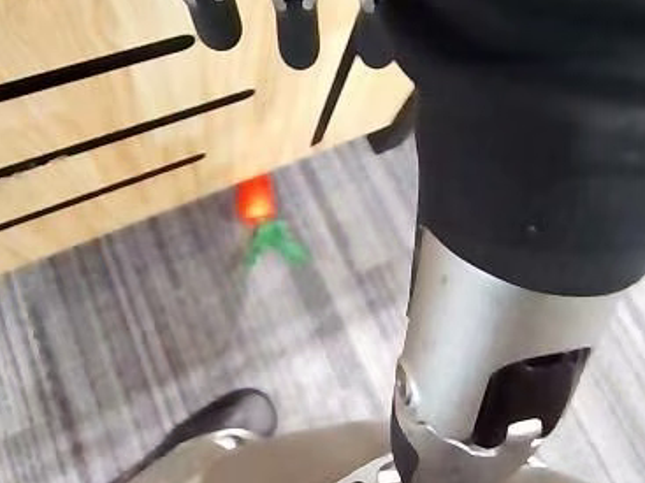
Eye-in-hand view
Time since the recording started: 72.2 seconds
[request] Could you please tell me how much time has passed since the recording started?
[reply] 72.2 seconds have passed since the recording started.
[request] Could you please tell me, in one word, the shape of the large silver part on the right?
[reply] Cylindrical
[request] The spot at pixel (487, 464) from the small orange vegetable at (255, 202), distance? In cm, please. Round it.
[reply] 57 cm
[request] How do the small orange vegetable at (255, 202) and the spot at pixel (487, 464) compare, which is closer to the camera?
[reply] the spot at pixel (487, 464)
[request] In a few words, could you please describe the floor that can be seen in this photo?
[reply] Grey streaked carpet
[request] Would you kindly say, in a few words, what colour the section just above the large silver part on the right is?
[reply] It is black
